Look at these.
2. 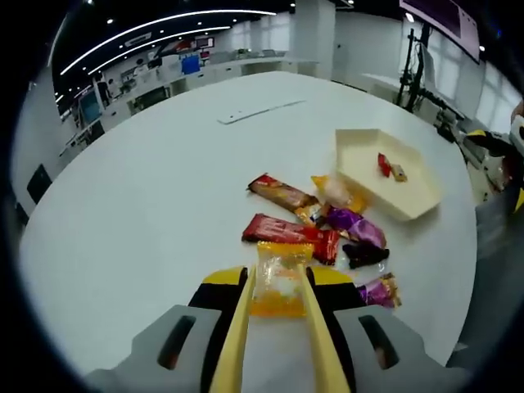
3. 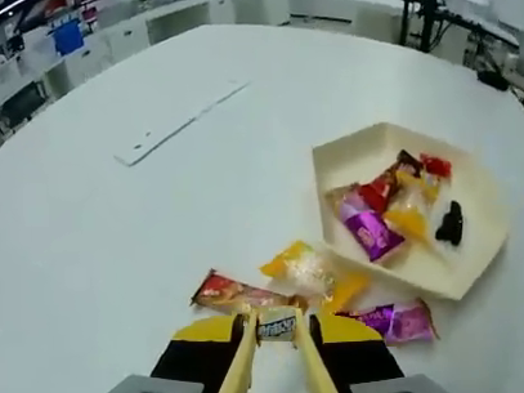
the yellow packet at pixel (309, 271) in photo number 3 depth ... 19.7 cm
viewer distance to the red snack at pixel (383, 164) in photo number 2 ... 22.7 cm
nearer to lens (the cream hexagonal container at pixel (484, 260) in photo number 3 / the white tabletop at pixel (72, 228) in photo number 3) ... the cream hexagonal container
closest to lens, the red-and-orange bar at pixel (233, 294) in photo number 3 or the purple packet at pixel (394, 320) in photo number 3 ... the purple packet
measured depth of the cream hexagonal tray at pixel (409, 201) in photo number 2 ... 20.1 cm
